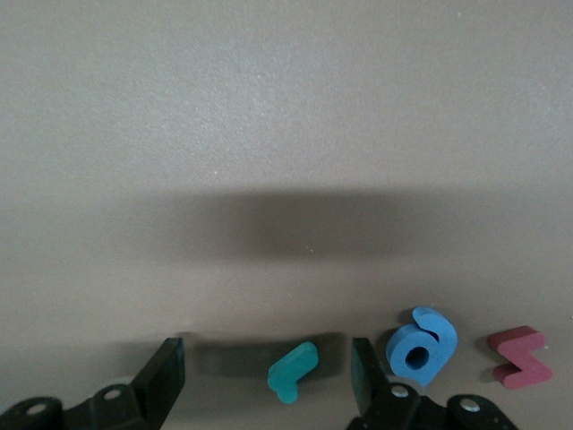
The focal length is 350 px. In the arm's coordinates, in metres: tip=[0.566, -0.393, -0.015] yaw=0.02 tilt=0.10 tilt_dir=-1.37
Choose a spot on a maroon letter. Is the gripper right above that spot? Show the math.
Maroon letter: pixel (521, 356)
Going straight down, the gripper lands at: (267, 350)
Error right in the image ≈ 0.113 m
Error up in the image ≈ 0.001 m
Image right, in the arm's axes = (cos(yaw), sin(yaw)) = (cos(0.02), sin(0.02)) = (1.000, 0.020)
Image up, in the arm's axes = (-sin(yaw), cos(yaw)) = (-0.020, 1.000)
Move = error right × image right + error up × image up = 0.113 × (1.000, 0.020) + 0.001 × (-0.020, 1.000) = (0.113, 0.003) m
Goal = tip + move = (0.566, -0.393) + (0.113, 0.003) = (0.679, -0.390) m
Length of the move = √(0.113² + 0.003²) = 0.113 m
Lined up (within 0.02 m)? 0.113 ≥ 0.02, so no
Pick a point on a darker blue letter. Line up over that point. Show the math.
Darker blue letter: pixel (420, 346)
Going straight down, the gripper lands at: (267, 350)
Error right in the image ≈ 0.068 m
Error up in the image ≈ 0.007 m
Image right, in the arm's axes = (cos(yaw), sin(yaw)) = (cos(0.02), sin(0.02)) = (1.000, 0.020)
Image up, in the arm's axes = (-sin(yaw), cos(yaw)) = (-0.020, 1.000)
Move = error right × image right + error up × image up = 0.068 × (1.000, 0.020) + 0.007 × (-0.020, 1.000) = (0.068, 0.008) m
Goal = tip + move = (0.566, -0.393) + (0.068, 0.008) = (0.634, -0.385) m
Length of the move = √(0.068² + 0.008²) = 0.068 m
Lined up before moving (within 0.02 m)? 0.068 ≥ 0.02, so no
